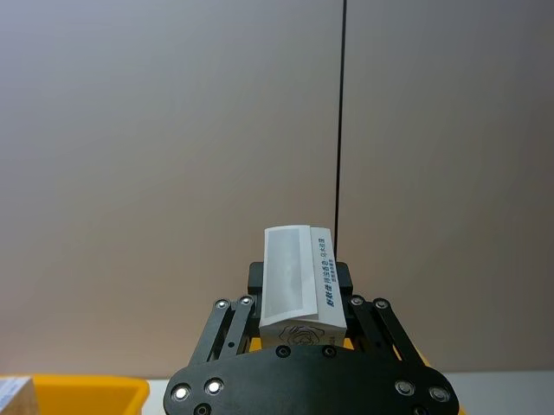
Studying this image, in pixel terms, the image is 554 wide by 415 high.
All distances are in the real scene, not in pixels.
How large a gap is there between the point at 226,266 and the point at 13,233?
10.29 inches

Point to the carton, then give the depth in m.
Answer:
(299, 287), 0.146 m

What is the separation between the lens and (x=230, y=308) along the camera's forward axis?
0.481 ft

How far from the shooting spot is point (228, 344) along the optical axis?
132mm

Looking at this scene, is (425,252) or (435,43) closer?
(435,43)

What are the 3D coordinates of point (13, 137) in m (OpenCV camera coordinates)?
(-0.306, -0.081, 0.389)

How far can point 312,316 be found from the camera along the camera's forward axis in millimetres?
137

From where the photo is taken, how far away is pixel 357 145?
0.412m

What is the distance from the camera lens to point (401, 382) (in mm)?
109

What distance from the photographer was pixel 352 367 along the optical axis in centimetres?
11.3

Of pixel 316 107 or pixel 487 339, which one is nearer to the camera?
pixel 316 107

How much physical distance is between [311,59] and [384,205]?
19.7 cm

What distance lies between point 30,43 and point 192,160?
216 millimetres

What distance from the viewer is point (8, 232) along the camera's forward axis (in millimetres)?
409

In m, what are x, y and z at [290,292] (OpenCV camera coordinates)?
(0.005, 0.036, 0.145)

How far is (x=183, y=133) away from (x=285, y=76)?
136 mm

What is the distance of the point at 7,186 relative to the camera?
398mm

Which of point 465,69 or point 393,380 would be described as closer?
point 393,380
